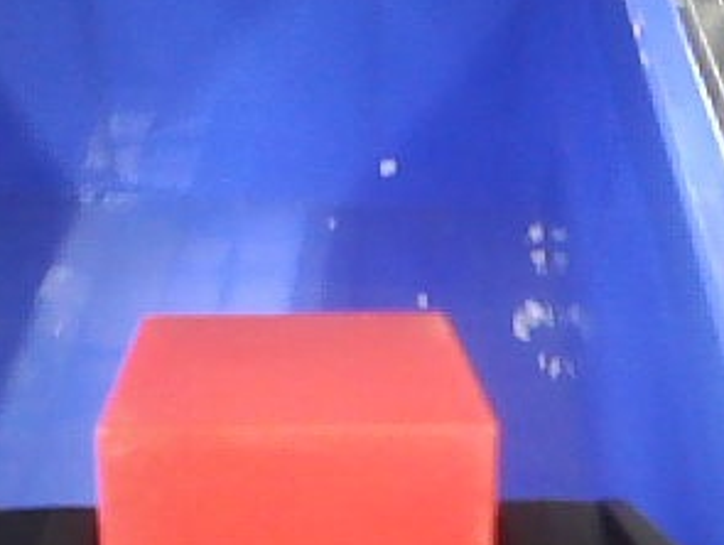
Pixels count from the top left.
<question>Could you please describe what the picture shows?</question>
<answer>The picture shows a red block between dark gripper parts at the bottom of the view, with the scuffed interior of a blue bin behind it.</answer>
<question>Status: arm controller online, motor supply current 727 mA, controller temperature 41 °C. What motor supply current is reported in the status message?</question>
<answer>The reported motor supply current is 727 mA.</answer>
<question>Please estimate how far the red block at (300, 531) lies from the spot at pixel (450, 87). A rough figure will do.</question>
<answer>About 51 cm</answer>
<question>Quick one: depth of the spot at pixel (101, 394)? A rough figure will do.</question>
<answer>About 52 cm</answer>
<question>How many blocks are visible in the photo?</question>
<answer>There is one block visible in the photo.</answer>
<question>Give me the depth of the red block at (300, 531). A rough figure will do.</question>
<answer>About 10 cm</answer>
